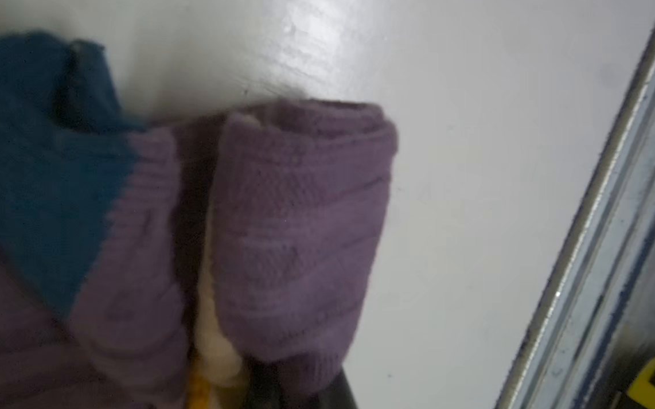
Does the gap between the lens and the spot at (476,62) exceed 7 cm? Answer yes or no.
yes
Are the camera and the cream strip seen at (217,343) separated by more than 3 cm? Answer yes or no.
yes
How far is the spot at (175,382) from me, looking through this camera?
about 9.1 cm
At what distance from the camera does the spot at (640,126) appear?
about 18.5 cm
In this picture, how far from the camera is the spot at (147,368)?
about 8.5 cm
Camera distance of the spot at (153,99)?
about 7.9 cm
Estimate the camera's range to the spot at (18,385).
about 8.2 cm
